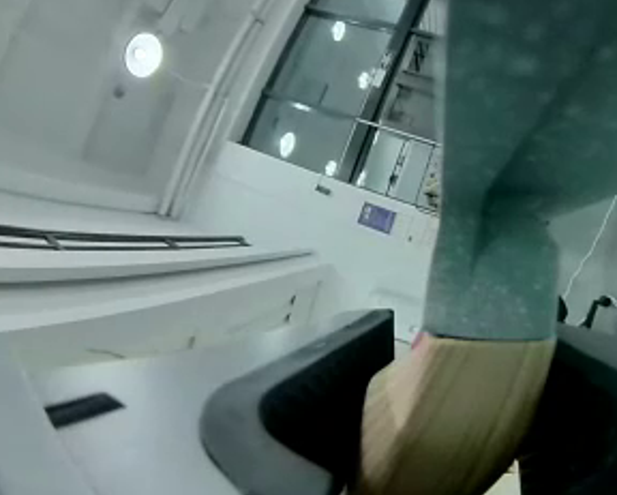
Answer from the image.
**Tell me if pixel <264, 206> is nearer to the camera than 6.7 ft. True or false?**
false

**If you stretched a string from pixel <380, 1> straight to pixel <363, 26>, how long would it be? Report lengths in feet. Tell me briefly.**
Looks like 1.8 ft.

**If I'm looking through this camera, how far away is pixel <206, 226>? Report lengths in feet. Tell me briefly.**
About 16.4 ft from the camera.

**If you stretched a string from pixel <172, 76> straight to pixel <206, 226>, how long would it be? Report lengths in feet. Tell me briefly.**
Around 7.1 ft.

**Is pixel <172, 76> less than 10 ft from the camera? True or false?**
false

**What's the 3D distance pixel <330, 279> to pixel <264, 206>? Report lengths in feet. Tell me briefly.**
The distance is about 4.3 ft.

